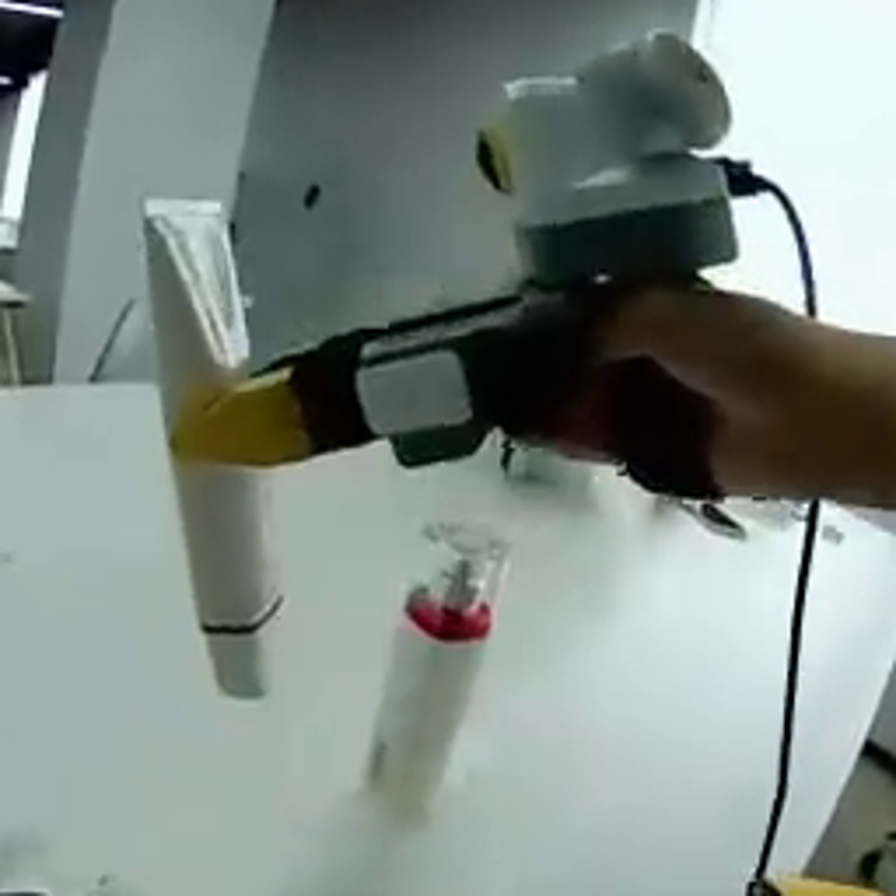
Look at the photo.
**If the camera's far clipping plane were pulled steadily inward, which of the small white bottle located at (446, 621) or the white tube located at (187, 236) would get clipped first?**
The small white bottle.

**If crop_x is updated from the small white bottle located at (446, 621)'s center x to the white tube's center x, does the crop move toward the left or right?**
Left.

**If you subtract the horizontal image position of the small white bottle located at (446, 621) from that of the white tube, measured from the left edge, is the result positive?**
No.

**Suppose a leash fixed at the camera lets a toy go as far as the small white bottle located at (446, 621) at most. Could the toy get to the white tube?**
Yes.

